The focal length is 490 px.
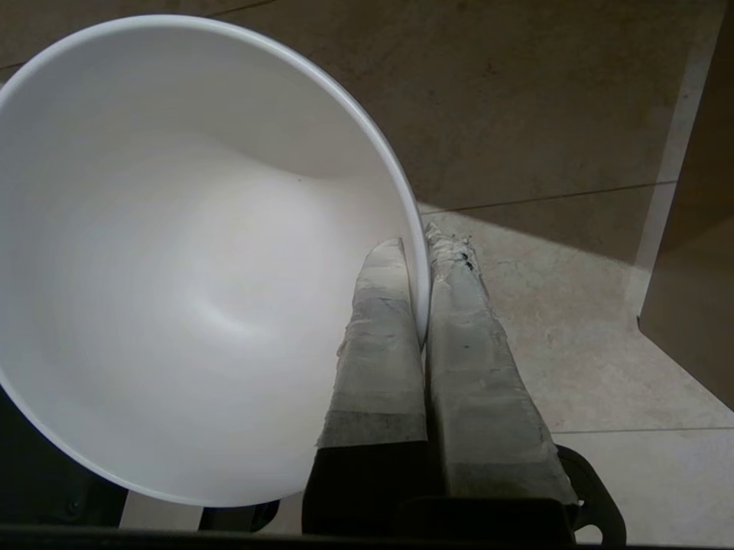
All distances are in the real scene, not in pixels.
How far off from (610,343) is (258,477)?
0.65 m

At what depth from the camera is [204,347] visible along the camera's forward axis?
16.8 cm

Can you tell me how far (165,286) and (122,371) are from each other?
0.101ft

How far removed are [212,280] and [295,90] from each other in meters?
0.08

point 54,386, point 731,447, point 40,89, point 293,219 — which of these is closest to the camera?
point 40,89

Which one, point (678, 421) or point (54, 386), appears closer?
point (54, 386)

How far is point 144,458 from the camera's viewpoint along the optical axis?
14.0cm

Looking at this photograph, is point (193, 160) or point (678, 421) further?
point (678, 421)

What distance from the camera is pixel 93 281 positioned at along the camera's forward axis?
0.505 feet

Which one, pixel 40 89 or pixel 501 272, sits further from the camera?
pixel 501 272

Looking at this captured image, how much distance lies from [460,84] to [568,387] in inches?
17.90

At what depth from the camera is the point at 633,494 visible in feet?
2.28

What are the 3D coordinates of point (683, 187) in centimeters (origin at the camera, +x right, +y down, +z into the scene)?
(37.2, -10.3, 56.9)

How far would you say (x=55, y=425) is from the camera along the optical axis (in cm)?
13.4

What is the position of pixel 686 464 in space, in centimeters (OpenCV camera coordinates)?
(44.7, 26.4, 67.3)

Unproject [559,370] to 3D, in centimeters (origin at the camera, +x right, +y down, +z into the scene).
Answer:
(27.4, 13.7, 69.8)

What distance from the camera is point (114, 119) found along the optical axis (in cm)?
13.7

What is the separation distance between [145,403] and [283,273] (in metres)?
0.06

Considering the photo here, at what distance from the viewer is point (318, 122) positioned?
0.13 meters

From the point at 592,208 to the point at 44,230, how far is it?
65.7 cm

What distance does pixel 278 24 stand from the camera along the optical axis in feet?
2.39

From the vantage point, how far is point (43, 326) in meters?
0.14

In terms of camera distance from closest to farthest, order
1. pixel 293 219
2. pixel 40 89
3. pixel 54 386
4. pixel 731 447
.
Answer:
pixel 40 89 → pixel 54 386 → pixel 293 219 → pixel 731 447
